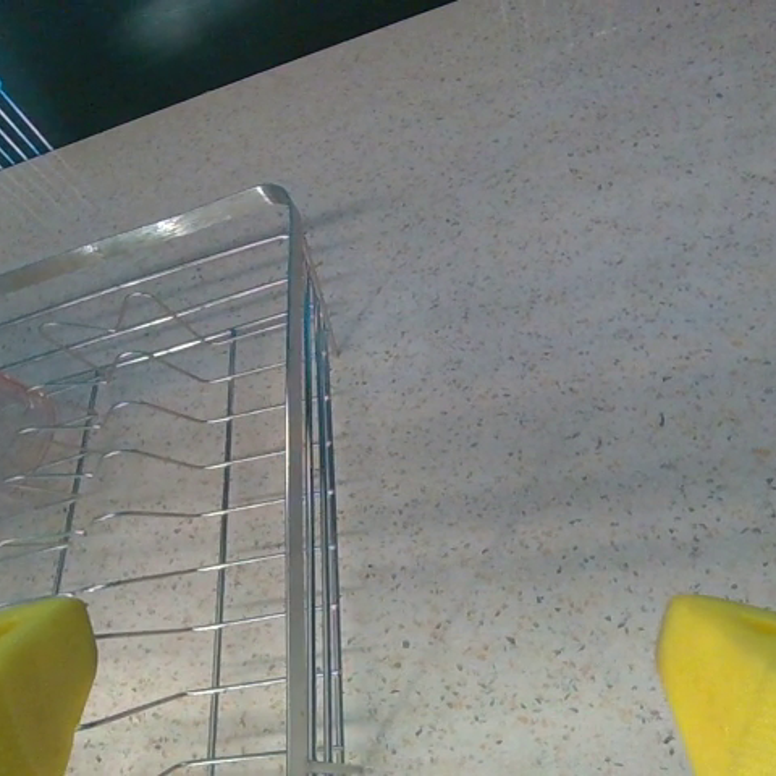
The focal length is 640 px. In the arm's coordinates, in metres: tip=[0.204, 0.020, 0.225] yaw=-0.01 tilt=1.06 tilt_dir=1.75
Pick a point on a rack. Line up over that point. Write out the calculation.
Rack: pixel (180, 500)
Where the gripper would land: (544, 739)
Error right in the image ≈ -0.201 m
Error up in the image ≈ 0.138 m
Image right, in the arm's axes = (cos(yaw), sin(yaw)) = (cos(-0.01), sin(-0.01)) = (1.000, -0.010)
Image up, in the arm's axes = (-sin(yaw), cos(yaw)) = (0.010, 1.000)
Move = error right · image right + error up · image up = -0.201 · (1.000, -0.010) + 0.138 · (0.010, 1.000) = (-0.200, 0.140) m
Goal = tip + move = (0.204, 0.020) + (-0.200, 0.140) = (0.004, 0.160) m
Length of the move = √((-0.200)² + 0.140²) = 0.244 m
Already lined up (within 0.02 m)? 0.244 ≥ 0.02, so no
